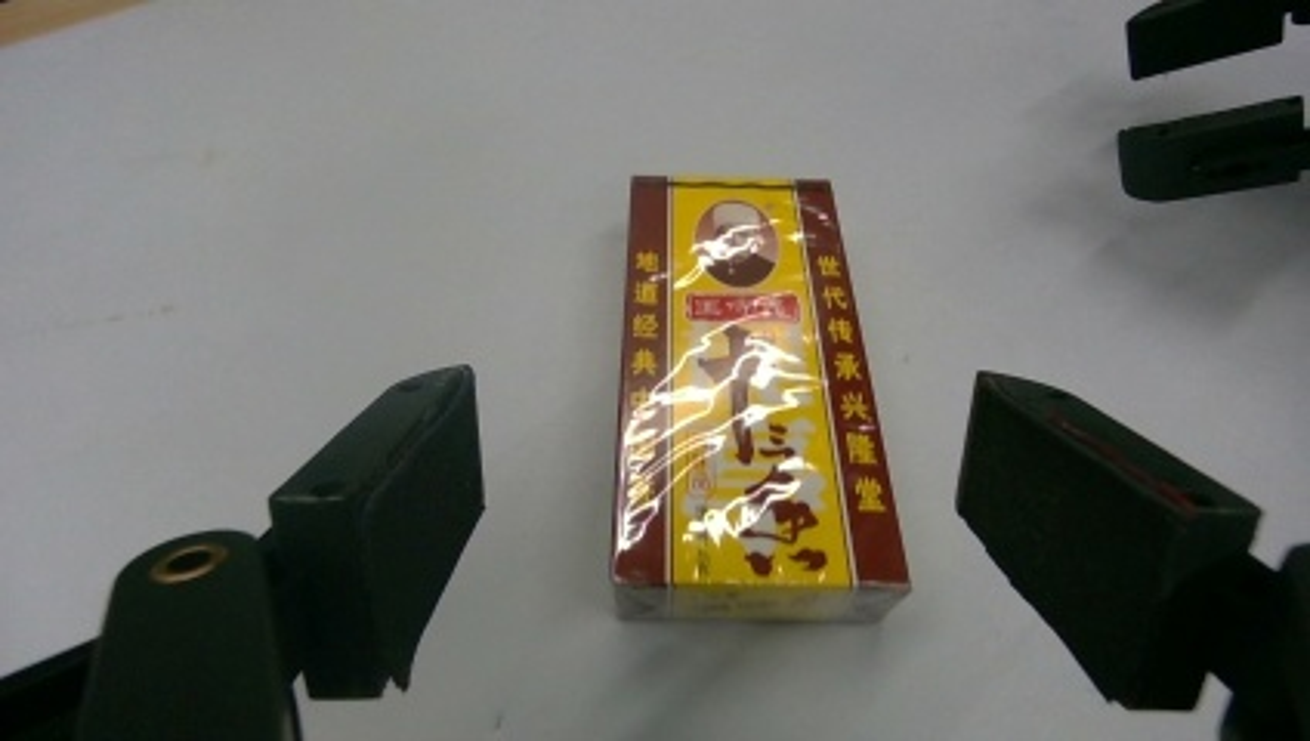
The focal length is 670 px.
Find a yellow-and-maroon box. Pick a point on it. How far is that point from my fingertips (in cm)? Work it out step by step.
Where the fingertips would meet: at (712, 415), depth ≈ 11.4 cm
Yellow-and-maroon box: at (752, 396), depth ≈ 20.4 cm
Ahead = object depth - fingertip depth = 20.4 - 11.4 = 9.0 cm
Right of the fingertips ≈ 2.0 cm
Down from the fingertips ≈ 0.0 cm
Total distance = sqrt(ahead^2 + right^2 + down^2) = sqrt(9.0^2 + 2.0^2 + 0.0^2) = 9.2 cm
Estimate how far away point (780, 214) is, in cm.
24.8
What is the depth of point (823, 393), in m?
0.20
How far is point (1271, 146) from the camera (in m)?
0.24
